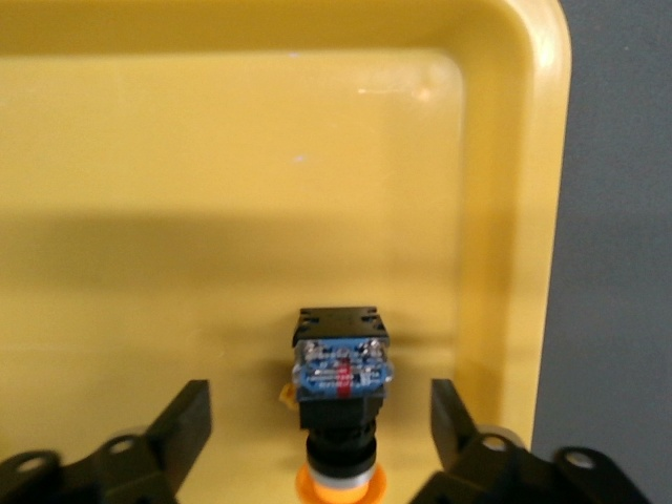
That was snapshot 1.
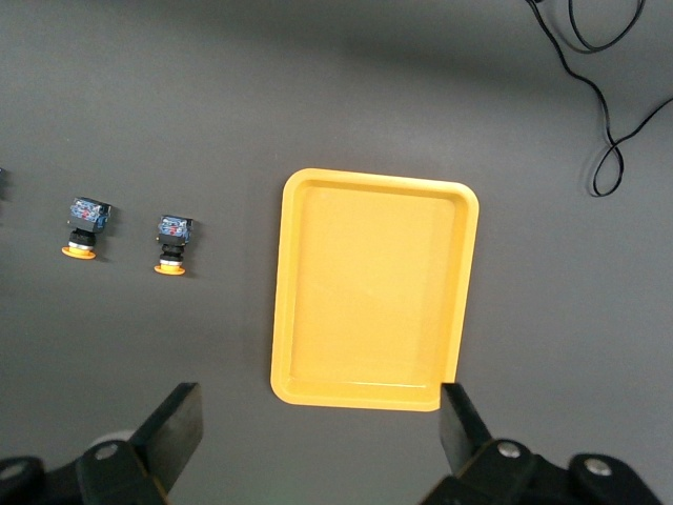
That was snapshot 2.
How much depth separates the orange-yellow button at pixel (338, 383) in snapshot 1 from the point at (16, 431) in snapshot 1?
approximately 3.1 cm
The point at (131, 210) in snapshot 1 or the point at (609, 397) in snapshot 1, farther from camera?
the point at (609, 397) in snapshot 1
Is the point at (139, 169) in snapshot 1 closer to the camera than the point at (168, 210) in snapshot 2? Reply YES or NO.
YES
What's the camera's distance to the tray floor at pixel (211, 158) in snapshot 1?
approximately 15.1 cm
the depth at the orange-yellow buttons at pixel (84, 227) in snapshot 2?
approximately 53.8 cm
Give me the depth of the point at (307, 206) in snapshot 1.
approximately 15.9 cm
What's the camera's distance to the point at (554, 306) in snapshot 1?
approximately 18.2 cm
